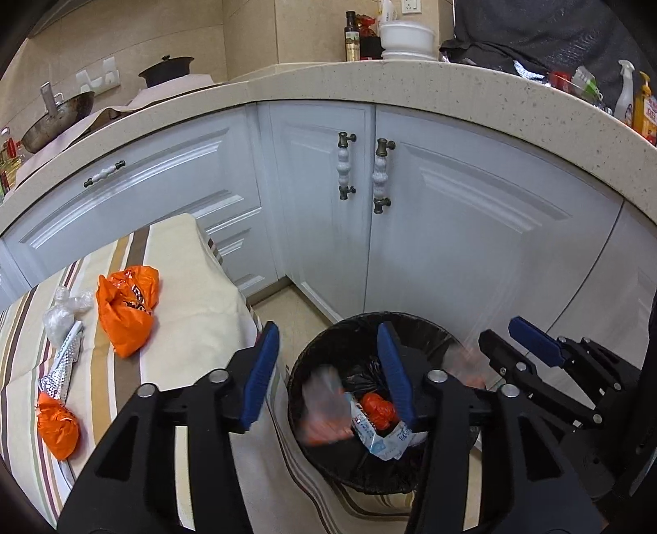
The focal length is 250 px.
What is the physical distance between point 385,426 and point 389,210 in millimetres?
344

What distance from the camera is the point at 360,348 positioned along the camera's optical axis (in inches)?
16.52

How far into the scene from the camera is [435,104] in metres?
0.21

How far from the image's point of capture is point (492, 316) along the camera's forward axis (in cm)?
30.9

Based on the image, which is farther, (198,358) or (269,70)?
(269,70)

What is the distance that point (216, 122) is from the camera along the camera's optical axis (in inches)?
20.24

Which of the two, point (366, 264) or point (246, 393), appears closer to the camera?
point (246, 393)

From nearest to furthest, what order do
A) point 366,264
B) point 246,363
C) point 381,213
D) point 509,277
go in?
1. point 246,363
2. point 509,277
3. point 381,213
4. point 366,264

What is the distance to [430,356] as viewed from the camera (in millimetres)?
365

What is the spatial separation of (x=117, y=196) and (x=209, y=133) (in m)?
0.28

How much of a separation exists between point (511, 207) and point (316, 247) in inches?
19.41

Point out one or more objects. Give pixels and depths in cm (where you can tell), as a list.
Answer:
- foil wrapper (61, 365)
- black-lined trash bin (324, 341): 37.1 cm
- speckled counter (369, 78): 25.7 cm
- striped tablecloth (192, 263): 23.7 cm
- clear bag (66, 314)
- small orange bag (57, 427)

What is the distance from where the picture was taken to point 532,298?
244mm

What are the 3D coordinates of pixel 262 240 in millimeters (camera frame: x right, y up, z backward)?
(-224, 83, -817)

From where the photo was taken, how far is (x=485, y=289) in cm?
30.5

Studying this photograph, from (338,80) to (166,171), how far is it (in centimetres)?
46.2

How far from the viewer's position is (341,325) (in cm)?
38.2

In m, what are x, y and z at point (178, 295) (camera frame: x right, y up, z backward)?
(-0.139, -0.027, -0.200)
